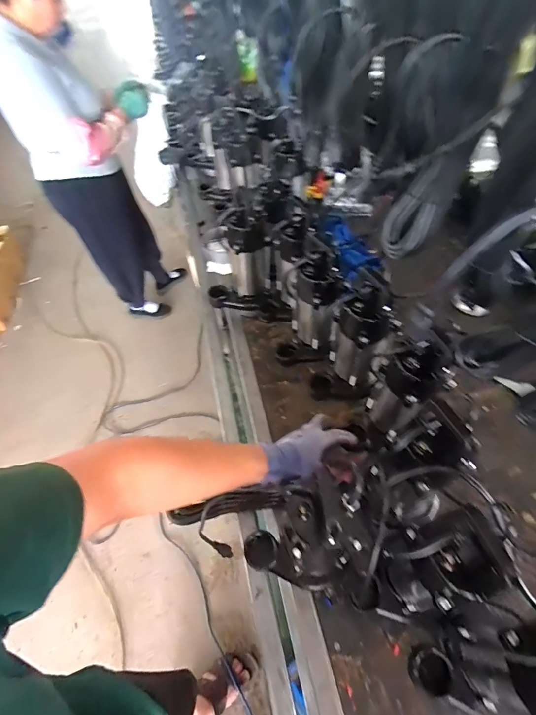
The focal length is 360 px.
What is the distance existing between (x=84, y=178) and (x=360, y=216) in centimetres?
95.6

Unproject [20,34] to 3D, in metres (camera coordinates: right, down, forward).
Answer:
(-0.671, -0.875, 0.973)

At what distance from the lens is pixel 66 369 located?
1.84 meters

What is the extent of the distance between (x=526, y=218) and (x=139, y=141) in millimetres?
2459

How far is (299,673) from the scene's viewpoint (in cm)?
100.6

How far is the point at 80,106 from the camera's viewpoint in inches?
44.59

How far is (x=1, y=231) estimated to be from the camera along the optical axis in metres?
2.11

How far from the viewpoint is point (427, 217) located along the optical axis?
1.544 ft

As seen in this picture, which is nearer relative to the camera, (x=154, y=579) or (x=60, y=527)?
(x=60, y=527)

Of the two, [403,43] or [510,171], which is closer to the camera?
[510,171]

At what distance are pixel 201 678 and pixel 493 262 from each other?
4.520 ft

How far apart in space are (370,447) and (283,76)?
0.81 meters

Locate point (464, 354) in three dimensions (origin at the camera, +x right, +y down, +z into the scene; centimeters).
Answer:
(24.5, -0.3, 44.7)

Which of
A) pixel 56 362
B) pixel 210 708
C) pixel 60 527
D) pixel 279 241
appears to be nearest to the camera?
pixel 60 527

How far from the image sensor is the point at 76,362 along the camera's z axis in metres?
1.86

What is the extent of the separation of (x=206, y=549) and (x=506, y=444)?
1.08m

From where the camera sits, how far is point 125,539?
1.35 meters

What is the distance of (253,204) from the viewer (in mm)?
759

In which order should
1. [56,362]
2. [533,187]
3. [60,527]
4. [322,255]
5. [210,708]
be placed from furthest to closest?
[56,362]
[210,708]
[322,255]
[533,187]
[60,527]

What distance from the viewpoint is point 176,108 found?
60.13 inches

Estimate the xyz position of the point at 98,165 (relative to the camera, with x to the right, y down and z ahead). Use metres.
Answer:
(-0.582, -0.658, 1.231)

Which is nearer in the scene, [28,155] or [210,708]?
[210,708]

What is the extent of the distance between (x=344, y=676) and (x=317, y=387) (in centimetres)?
46.9
